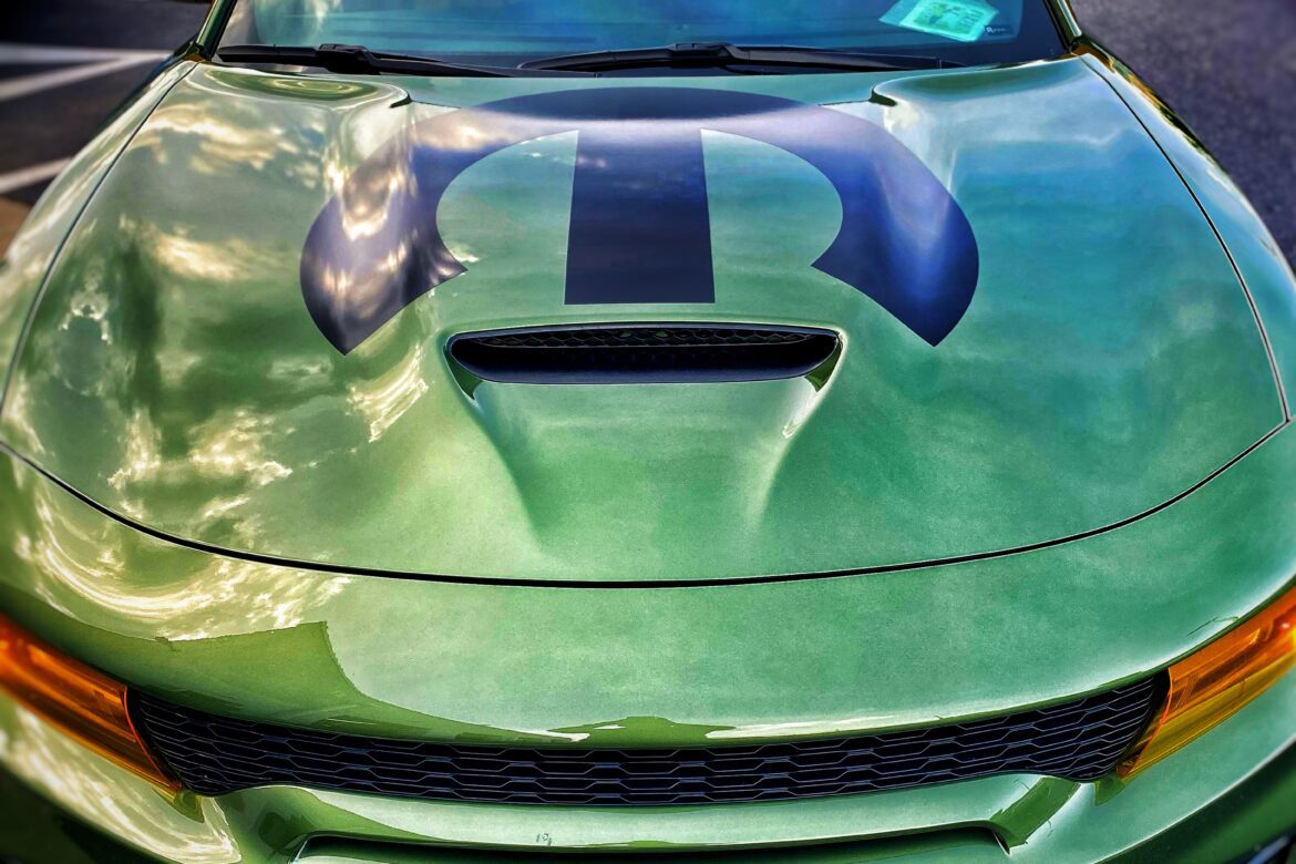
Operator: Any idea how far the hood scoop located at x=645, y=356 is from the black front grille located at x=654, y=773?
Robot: ~0.54 m
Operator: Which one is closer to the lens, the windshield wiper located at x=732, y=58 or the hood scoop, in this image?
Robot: The hood scoop
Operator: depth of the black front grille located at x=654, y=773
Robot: ~1.93 m
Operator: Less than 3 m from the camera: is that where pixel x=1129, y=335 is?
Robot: Yes
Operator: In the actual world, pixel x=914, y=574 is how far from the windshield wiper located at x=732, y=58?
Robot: ~1.06 m
